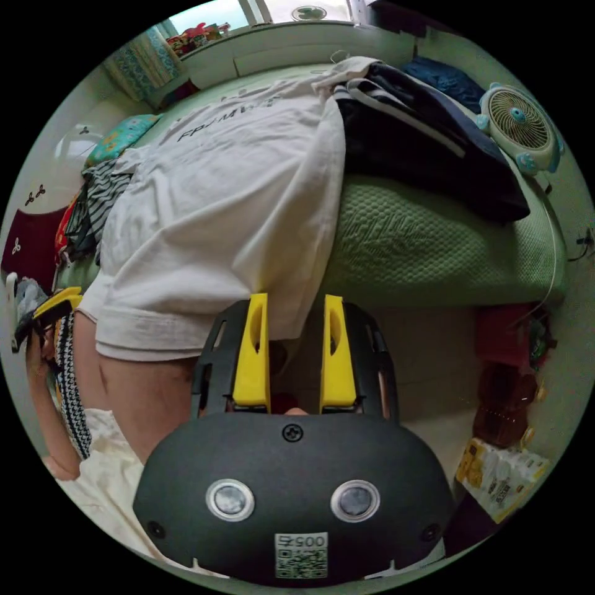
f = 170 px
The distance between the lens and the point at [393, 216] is 17.1 cm.
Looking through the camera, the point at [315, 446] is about 4.1 cm away.
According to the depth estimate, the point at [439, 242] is 17.0 cm from the camera.
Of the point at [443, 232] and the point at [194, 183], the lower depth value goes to the point at [443, 232].
